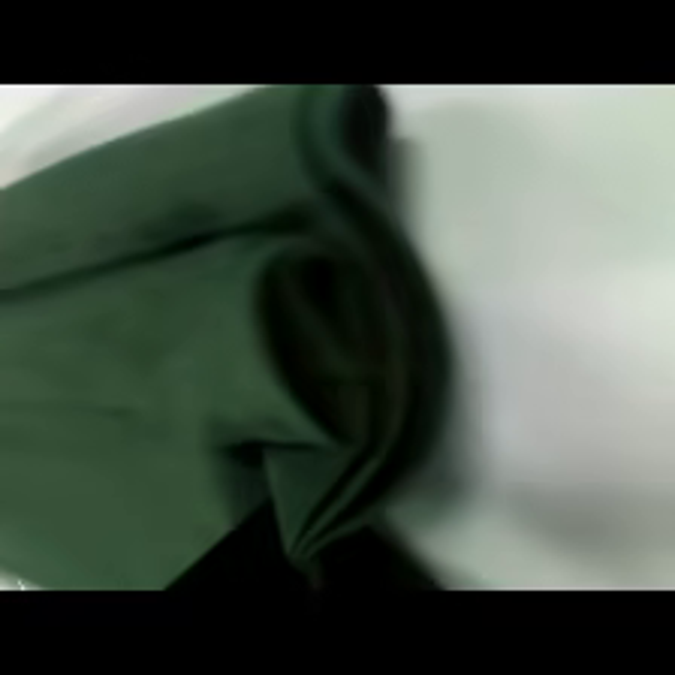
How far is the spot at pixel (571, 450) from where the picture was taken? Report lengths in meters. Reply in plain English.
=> From the viewpoint of this photo, the spot at pixel (571, 450) is 0.137 meters away.
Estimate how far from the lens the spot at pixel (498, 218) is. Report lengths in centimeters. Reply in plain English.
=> Along the camera's viewing axis, the spot at pixel (498, 218) is 12.4 centimeters out.
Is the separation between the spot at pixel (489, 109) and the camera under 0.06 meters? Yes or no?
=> No
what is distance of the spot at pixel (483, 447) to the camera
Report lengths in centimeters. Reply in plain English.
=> From where the picture was taken, the spot at pixel (483, 447) is about 15.1 centimeters away.
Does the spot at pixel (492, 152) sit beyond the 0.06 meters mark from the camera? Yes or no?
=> Yes
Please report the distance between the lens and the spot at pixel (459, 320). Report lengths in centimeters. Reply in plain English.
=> Relative to the camera, the spot at pixel (459, 320) sits at a depth of 14.0 centimeters.
